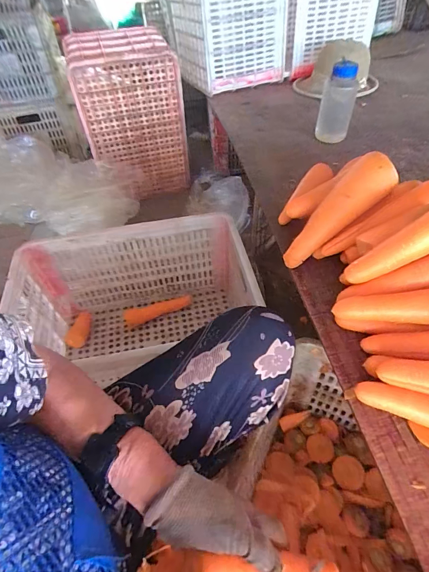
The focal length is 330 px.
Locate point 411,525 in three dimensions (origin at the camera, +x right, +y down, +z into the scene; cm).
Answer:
(21.6, 26.2, 36.1)

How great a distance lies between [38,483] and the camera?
267 mm

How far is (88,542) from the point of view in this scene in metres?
0.276

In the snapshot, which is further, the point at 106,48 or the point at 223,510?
the point at 106,48

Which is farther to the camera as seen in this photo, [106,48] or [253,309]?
[106,48]

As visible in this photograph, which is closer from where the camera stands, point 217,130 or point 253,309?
point 253,309

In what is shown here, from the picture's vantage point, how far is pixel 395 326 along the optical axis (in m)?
0.464

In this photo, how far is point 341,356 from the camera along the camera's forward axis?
488 millimetres

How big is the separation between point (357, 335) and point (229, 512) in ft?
1.028

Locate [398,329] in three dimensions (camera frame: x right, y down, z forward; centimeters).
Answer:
(25.8, 6.1, 46.3)

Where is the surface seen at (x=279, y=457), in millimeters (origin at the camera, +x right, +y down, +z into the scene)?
(136, 359, 690)

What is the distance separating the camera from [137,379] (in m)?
0.418

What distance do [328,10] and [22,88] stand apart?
1.125 metres

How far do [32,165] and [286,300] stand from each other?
3.211 feet

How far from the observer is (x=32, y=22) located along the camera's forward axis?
1.125 metres

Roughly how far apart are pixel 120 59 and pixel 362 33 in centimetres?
80.5

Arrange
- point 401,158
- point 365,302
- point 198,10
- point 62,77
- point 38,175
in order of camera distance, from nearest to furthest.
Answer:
1. point 365,302
2. point 401,158
3. point 198,10
4. point 38,175
5. point 62,77

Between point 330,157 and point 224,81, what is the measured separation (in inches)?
21.95

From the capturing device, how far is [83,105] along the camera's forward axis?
1041mm

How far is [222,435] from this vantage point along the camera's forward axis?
404 mm

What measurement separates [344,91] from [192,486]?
0.858 m

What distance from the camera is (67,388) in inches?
14.49

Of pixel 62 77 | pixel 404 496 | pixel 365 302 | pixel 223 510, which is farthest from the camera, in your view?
pixel 62 77
